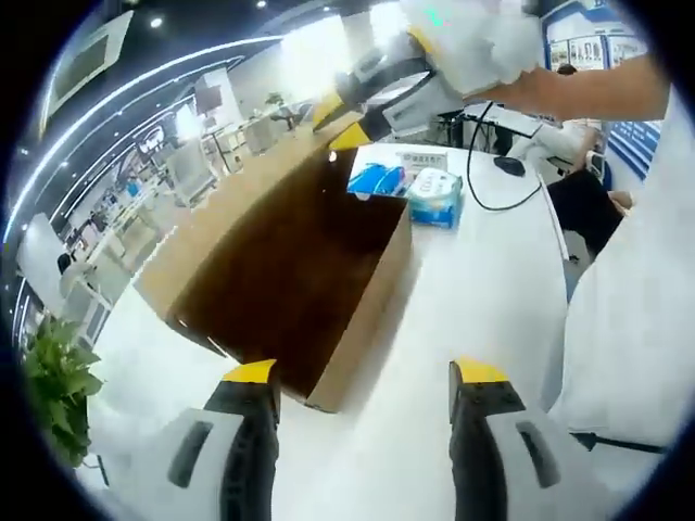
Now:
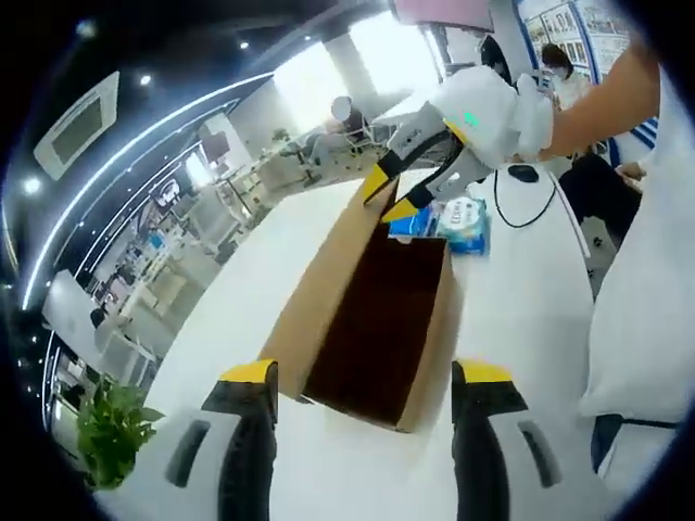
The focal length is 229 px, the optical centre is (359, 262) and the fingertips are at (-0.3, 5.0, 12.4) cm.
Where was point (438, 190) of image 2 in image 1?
[395, 118]
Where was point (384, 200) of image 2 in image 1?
[338, 132]
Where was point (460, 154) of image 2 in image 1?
[429, 83]
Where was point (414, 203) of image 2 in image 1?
[365, 130]
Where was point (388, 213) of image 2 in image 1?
[336, 139]
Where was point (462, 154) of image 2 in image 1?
[430, 81]
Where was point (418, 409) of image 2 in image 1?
[345, 386]
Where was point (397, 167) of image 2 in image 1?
[356, 92]
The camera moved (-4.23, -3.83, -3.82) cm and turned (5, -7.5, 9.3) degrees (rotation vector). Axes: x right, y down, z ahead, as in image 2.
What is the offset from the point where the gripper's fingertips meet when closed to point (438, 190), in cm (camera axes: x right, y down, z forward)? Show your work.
Same point in image 1: (395, 118)
Lens distortion: too large to triangulate
Depth by eye ≈ 20.0 cm
Right of the camera ≈ 7.4 cm
Down from the camera ≈ -6.8 cm
From the fingertips = (right, down, depth) - fingertips = (7.4, -6.8, 20.0) - (-0.3, 5.0, 12.4) = (7.7, -11.8, 7.6) cm
Between the fingers? no
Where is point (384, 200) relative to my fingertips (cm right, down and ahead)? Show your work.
Same point in image 1: (338, 132)
Lens distortion: too large to triangulate
Depth by eye ≈ 25.4 cm
Right of the camera ≈ 2.9 cm
Down from the camera ≈ -7.1 cm
From the fingertips = (right, down, depth) - fingertips = (2.9, -7.1, 25.4) - (-0.3, 5.0, 12.4) = (3.2, -12.1, 13.0) cm
Between the fingers? no
